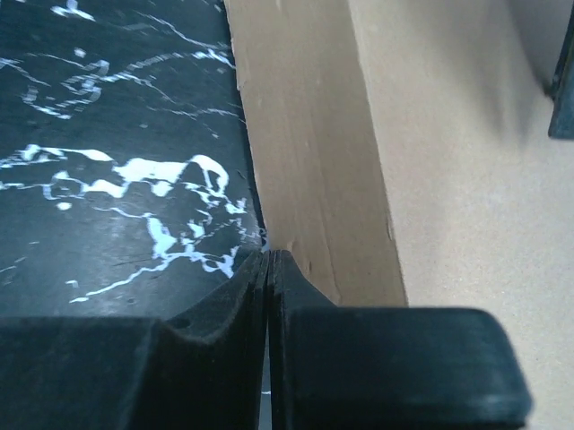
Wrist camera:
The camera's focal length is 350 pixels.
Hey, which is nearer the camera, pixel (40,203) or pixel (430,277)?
pixel (430,277)
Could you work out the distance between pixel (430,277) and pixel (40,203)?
166 millimetres
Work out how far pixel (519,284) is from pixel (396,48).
94 millimetres
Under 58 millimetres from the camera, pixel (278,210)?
no
